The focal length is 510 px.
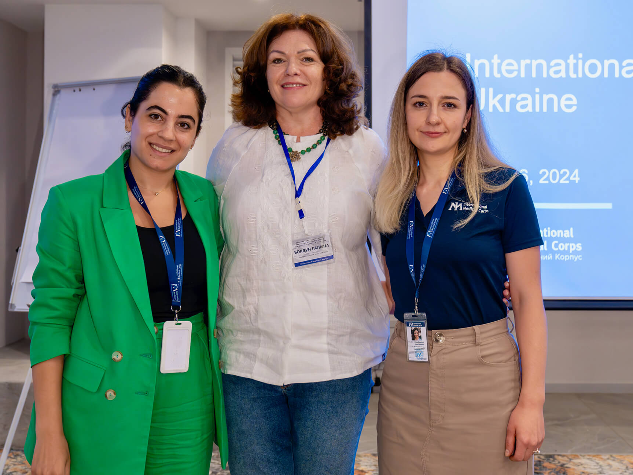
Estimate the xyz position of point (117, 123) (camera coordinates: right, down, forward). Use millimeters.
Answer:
(-1229, -706, 3122)

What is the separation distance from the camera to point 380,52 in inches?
118

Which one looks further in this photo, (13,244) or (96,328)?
(13,244)

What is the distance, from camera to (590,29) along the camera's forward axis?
3.09m

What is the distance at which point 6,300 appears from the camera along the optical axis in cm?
461

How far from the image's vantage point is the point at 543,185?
3164 mm

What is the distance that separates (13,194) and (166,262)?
4215 millimetres

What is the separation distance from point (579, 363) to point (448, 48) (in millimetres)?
2562

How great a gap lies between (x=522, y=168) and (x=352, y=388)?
2173mm

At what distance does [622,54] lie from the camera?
3.13 m

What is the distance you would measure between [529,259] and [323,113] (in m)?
0.75

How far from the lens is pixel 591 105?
3143 mm

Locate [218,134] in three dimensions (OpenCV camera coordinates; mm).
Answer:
(-1054, -1103, 5482)

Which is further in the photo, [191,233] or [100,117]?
[100,117]

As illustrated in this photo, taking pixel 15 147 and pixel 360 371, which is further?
pixel 15 147

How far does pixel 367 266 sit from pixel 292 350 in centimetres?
37

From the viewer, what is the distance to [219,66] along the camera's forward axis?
5.44 m

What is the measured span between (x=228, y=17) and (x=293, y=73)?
12.8ft

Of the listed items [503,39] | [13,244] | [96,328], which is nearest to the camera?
[96,328]

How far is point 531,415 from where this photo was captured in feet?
4.35

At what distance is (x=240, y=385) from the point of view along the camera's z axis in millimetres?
1472

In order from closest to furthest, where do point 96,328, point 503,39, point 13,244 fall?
point 96,328 < point 503,39 < point 13,244

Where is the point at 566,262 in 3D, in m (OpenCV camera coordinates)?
(1.50, 0.15, 3.15)
